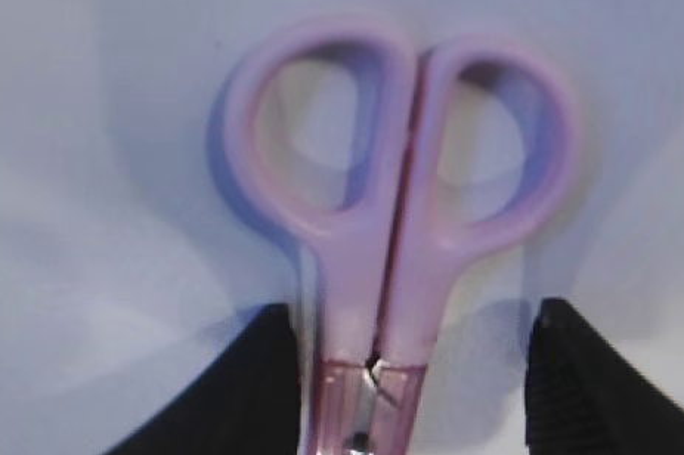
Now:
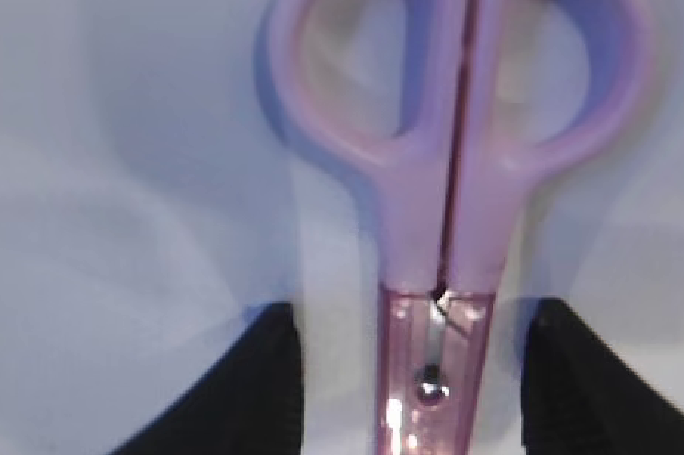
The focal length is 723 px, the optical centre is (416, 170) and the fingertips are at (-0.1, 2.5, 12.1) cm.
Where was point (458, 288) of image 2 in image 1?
[390, 358]
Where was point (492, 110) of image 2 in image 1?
[432, 192]
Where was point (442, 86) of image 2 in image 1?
[386, 168]
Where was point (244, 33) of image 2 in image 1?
[200, 110]
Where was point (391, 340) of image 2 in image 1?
[323, 406]
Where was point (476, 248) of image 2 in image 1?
[410, 321]
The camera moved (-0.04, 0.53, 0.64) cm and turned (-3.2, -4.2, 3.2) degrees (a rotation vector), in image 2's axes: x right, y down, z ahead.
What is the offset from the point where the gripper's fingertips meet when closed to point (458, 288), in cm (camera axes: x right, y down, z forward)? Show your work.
Same point in image 1: (390, 358)
Lens distortion: small
With the camera's turn undone = (390, 358) rotated by (3.2, 4.2, -3.2) degrees = (452, 315)
Disparity in y = 315 − 288 = 27 px
Pixels from centre = 315 − 170 = 145 px
Depth = (focal length × move down − pixels from centre × move ahead) / disparity = (723 × 0.53 − 145 × 0.64) / 27 = (383.19 − 92.8) / 27 = 290.39 / 27 = 10.8 cm
Right of the camera = (x − centre x) × depth / focal length = (458 − 416) × 10.8 / 723 = 0.6 cm
Down from the camera = (y − centre y) × depth / focal length = (288 − 170) × 10.8 / 723 = 1.8 cm
From the fingertips = (right, down, depth) − fingertips = (0.6, 1.8, 10.8) − (-0.1, 2.5, 12.1) = (0.7, -0.7, -1.3) cm
Would closing now pinch that exact spot? maybe
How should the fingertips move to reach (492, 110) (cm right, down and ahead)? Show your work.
Same point in image 1: (432, 192)
Lens distortion: small
With the camera's turn undone = (432, 192) rotated by (3.2, 4.2, -3.2) degrees = (485, 149)
Disparity in y = 149 − 110 = 39 px
Pixels from centre = 149 − 170 = -21 px
Depth = (focal length × move down − pixels from centre × move ahead) / disparity = (723 × 0.53 − (-21) × 0.64) / 39 = (383.19 − (-13.44)) / 39 = 396.63 / 39 = 10.2 cm
Right of the camera = (x − centre x) × depth / focal length = (492 − 416) × 10.2 / 723 = 1.1 cm
Down from the camera = (y − centre y) × depth / focal length = (110 − 170) × 10.2 / 723 = -0.8 cm
From the fingertips = (right, down, depth) − fingertips = (1.1, -0.8, 10.2) − (-0.1, 2.5, 12.1) = (1.2, -3.3, -1.9) cm
Would closing now pinch that exact spot? no
